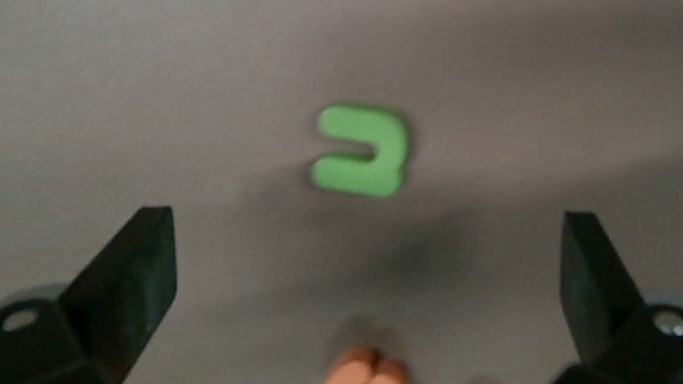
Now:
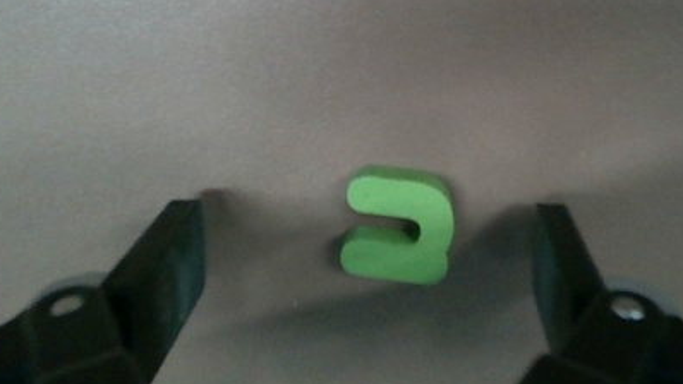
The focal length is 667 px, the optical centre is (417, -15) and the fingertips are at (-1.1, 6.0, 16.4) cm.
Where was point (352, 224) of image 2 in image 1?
[323, 150]
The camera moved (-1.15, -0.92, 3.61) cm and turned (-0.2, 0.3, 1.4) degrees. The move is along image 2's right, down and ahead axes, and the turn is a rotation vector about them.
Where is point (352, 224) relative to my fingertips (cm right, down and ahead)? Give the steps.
In image 1: (323, 150)
Lens distortion: small
Without the rotation = (323, 150) rotated by (0.2, -0.3, -1.4) degrees = (324, 150)
Shift in y = 150 - 224 = -74 px
Pixels from centre = 150 - (-15) = 165 px
Depth = (focal length * move down - pixels from centre * move ahead) / shift = (667 * (-0.92) - 165 * 3.61) / (-74) = (-613.64 - 595.65) / (-74) = -1209.29 / (-74) = 16.3 cm
Right of the camera = (x - centre x) * depth / focal length = (352 - 417) * 16.3 / 667 = -1.6 cm
Down from the camera = (y - centre y) * depth / focal length = (224 - (-15)) * 16.3 / 667 = 5.8 cm
From the fingertips = (right, down, depth) - fingertips = (-1.6, 5.8, 16.3) - (-1.1, 6.0, 16.4) = (-0.5, -0.2, -0.1) cm
Would closing now pinch that exact spot? yes
